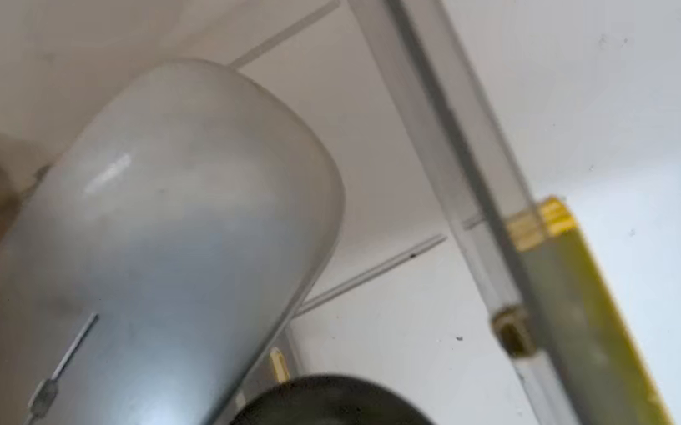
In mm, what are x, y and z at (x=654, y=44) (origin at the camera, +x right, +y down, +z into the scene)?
(137, -67, 262)

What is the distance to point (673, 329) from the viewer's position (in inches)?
9.87

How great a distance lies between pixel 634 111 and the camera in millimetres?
261

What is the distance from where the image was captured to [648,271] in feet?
0.836

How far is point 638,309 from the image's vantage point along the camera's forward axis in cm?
25.4

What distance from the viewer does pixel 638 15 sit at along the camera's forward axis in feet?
0.866

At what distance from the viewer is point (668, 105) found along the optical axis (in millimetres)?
258

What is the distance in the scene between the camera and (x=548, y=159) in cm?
26.7

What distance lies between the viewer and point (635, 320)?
0.834 feet

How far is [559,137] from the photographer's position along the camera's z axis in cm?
26.7
